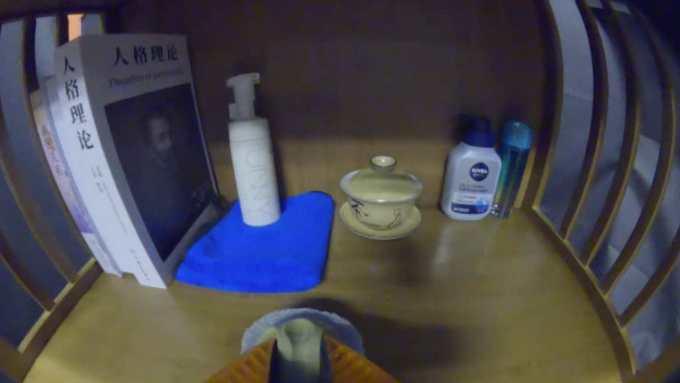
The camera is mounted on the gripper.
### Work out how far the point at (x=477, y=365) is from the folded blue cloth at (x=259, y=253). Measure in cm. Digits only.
20.4

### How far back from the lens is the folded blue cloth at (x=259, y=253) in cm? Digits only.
23.9

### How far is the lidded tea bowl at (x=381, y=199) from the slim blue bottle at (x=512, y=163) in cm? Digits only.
17.8

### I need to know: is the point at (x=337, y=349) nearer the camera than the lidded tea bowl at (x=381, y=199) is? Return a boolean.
true

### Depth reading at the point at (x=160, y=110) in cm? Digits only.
22.0

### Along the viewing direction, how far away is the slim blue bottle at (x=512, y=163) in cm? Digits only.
29.8

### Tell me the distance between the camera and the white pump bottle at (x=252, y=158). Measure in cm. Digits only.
27.1

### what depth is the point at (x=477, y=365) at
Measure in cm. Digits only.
14.7

